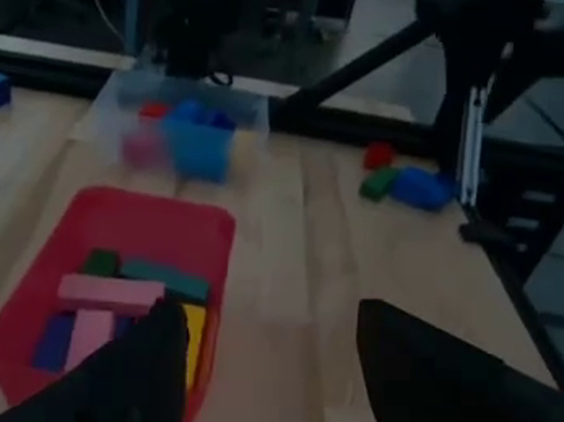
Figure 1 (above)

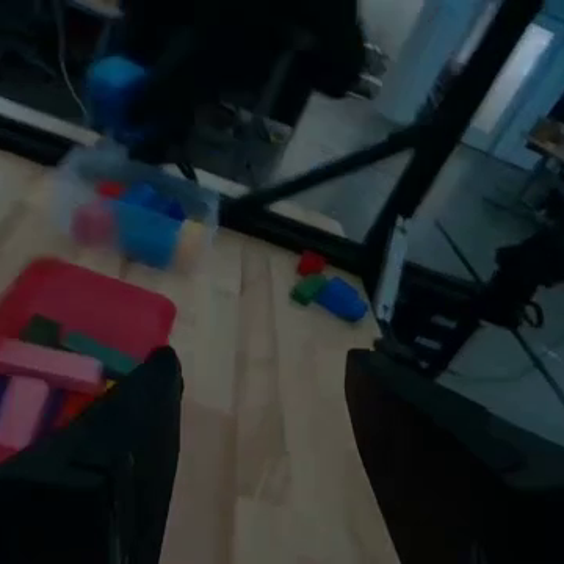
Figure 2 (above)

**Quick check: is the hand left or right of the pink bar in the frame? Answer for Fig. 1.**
Right.

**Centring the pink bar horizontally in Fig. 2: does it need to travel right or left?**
Right.

